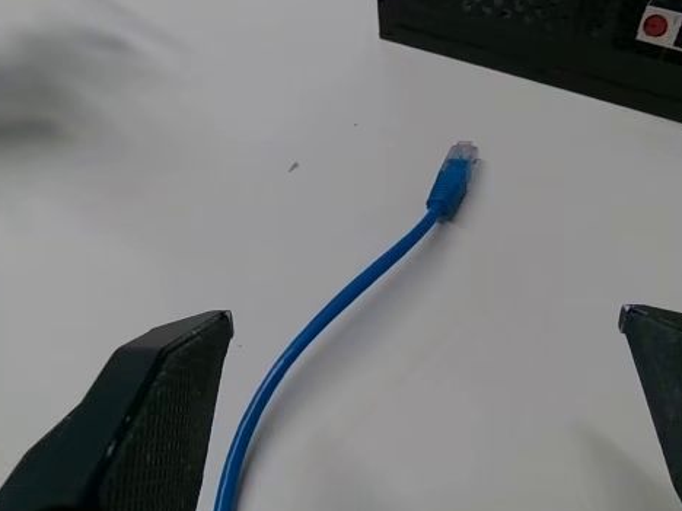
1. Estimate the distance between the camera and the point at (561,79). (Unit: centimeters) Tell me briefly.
Maybe 27.0cm.
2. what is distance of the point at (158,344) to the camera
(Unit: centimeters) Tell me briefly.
Roughly 8.0cm from the viewpoint.
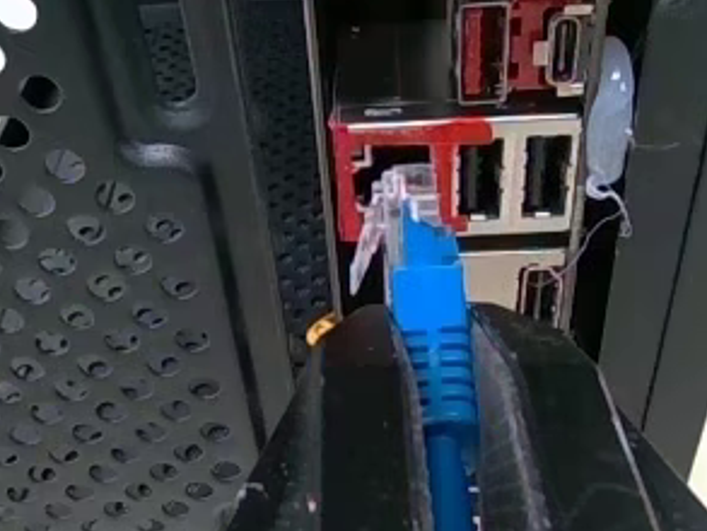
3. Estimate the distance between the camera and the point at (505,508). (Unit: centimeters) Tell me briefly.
Maybe 7.3cm.
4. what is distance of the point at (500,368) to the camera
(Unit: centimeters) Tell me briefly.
Roughly 7.9cm from the viewpoint.
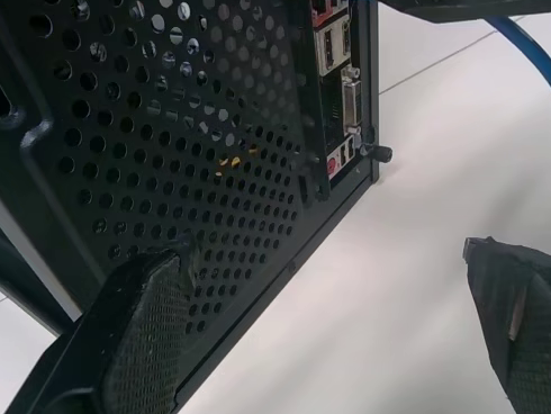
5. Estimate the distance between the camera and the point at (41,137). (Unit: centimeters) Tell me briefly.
Maybe 11.3cm.
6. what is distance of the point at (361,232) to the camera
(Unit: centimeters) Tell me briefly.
Roughly 25.9cm from the viewpoint.
